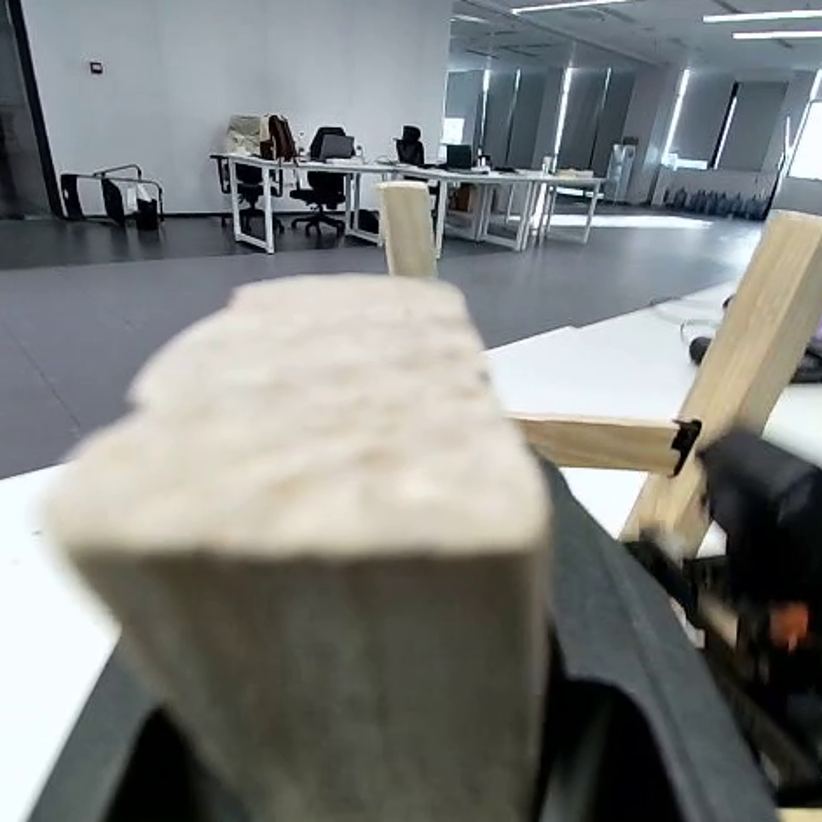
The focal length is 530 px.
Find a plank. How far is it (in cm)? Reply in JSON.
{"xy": [309, 524], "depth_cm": 4.4}
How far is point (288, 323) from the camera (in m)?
0.07
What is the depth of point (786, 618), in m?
0.18
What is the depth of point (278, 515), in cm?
4.5
